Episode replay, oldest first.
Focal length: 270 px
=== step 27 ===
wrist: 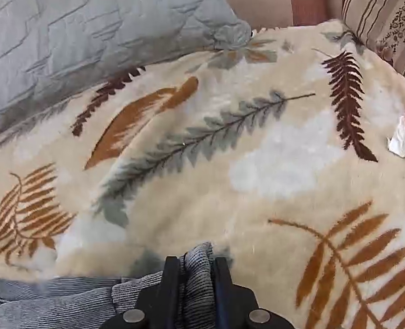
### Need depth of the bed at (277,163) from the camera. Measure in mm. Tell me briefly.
Depth: 235 mm.

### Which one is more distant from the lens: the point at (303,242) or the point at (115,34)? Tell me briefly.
The point at (115,34) is deeper.

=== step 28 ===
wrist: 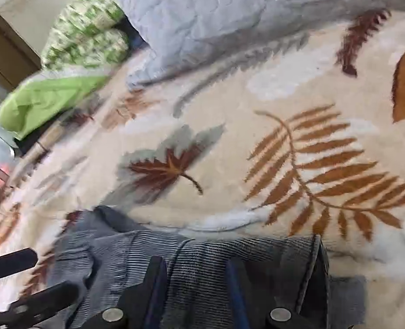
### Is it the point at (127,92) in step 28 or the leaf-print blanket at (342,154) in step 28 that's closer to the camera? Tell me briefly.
Looks like the leaf-print blanket at (342,154) in step 28.

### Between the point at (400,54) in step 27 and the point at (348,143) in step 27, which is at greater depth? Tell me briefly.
My answer is the point at (400,54) in step 27.

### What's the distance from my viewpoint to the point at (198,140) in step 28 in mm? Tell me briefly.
302 mm.

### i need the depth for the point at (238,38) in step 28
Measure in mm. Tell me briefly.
Roughly 374 mm from the viewpoint.

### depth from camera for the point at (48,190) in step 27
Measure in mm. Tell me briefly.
Looks like 269 mm.

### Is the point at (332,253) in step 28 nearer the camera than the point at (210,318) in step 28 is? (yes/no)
No

